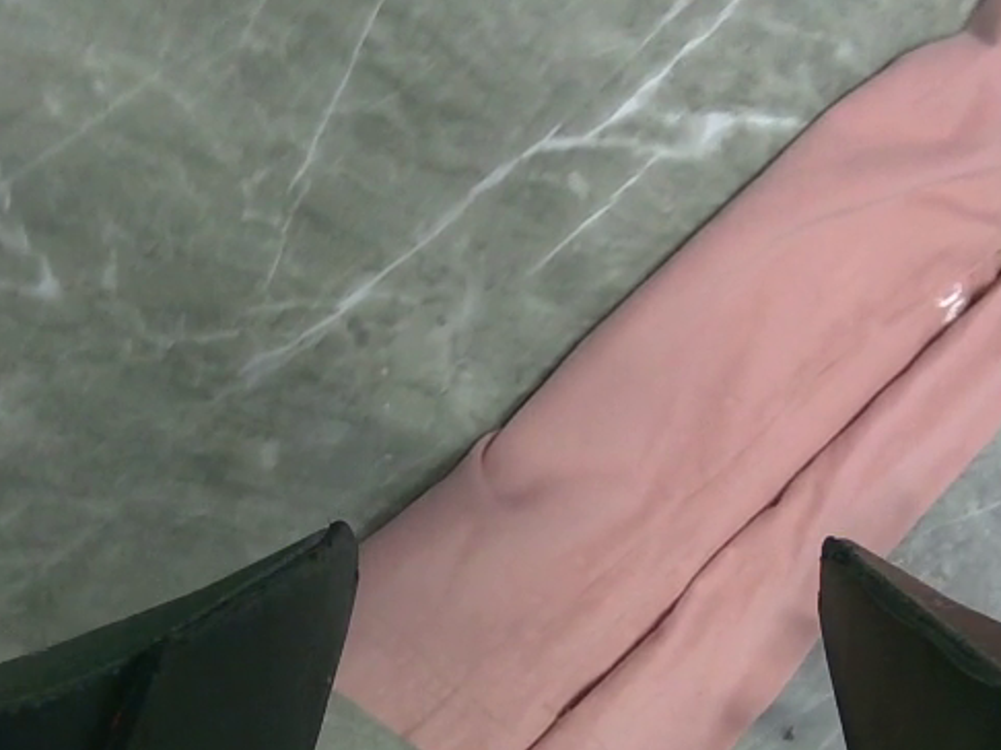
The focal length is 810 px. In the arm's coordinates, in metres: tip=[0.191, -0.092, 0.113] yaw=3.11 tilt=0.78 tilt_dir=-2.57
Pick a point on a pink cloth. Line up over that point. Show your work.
Pink cloth: pixel (590, 604)
Where the gripper would land: (356, 379)
Error right in the image ≈ 0.078 m
Error up in the image ≈ -0.112 m
Image right, in the arm's axes = (cos(yaw), sin(yaw)) = (cos(3.11), sin(3.11)) = (-1.000, 0.032)
Image up, in the arm's axes = (-sin(yaw), cos(yaw)) = (-0.032, -1.000)
Move = error right × image right + error up × image up = 0.078 × (-1.000, 0.032) + (-0.112) × (-0.032, -1.000) = (-0.074, 0.114) m
Goal = tip + move = (0.191, -0.092) + (-0.074, 0.114) = (0.117, 0.022) m
Length of the move = √((-0.074)² + 0.114²) = 0.136 m
Already lined up (within 0.02 m)? 0.136 ≥ 0.02, so no
